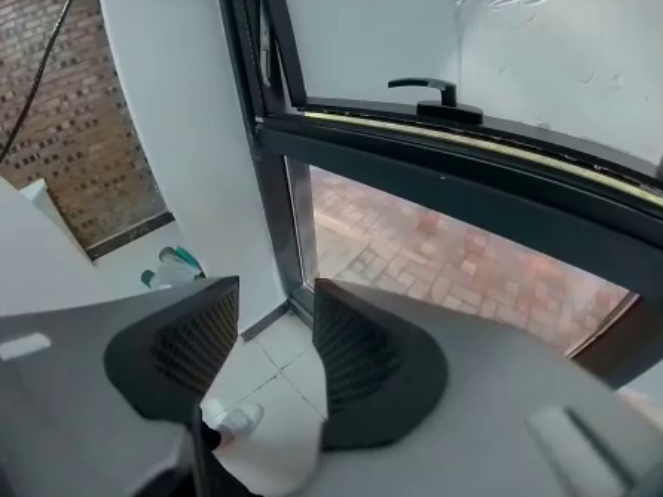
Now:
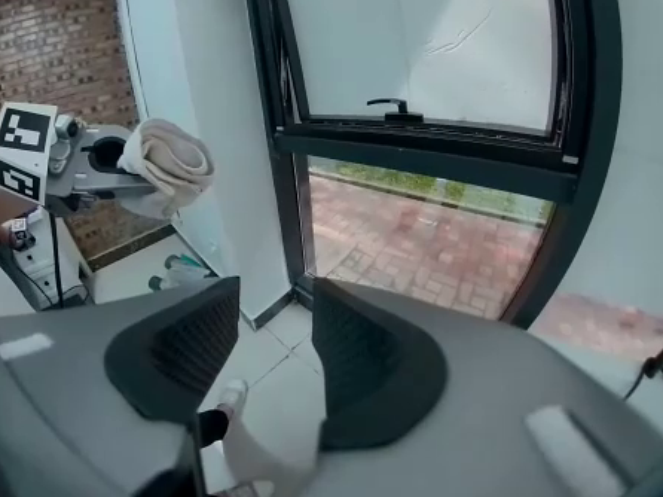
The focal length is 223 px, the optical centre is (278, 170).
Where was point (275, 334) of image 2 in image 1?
[266, 350]
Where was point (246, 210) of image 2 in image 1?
[222, 223]
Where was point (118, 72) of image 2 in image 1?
[102, 50]
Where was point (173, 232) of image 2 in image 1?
[171, 220]
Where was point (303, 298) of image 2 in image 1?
[299, 311]
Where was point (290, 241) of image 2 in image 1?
[284, 250]
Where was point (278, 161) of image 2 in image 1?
[262, 163]
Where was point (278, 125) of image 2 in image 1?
[258, 116]
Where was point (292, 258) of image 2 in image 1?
[286, 267]
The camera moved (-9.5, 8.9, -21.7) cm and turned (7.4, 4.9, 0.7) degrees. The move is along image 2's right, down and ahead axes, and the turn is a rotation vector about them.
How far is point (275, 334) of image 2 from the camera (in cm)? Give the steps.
Same point in image 1: (266, 350)
Lens distortion: too large to triangulate
Depth by eye ≈ 91.5 cm
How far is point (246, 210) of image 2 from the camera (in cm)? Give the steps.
Same point in image 1: (222, 223)
Lens distortion: small
With the camera's turn undone = (222, 223) rotated by (-7.4, -4.9, -0.7) degrees = (199, 257)
Disparity in x = 199 − 246 = -47 px
Pixels from centre = 199 − 278 = -79 px
Depth = (focal length × move right − pixels from centre × move ahead) ÷ disparity = (223 × (-9.5) − (-79) × (-21.7)) ÷ (-47) = (-2118.5 − 1714.3) ÷ (-47) = -3832.8 ÷ (-47) = 81.5 cm
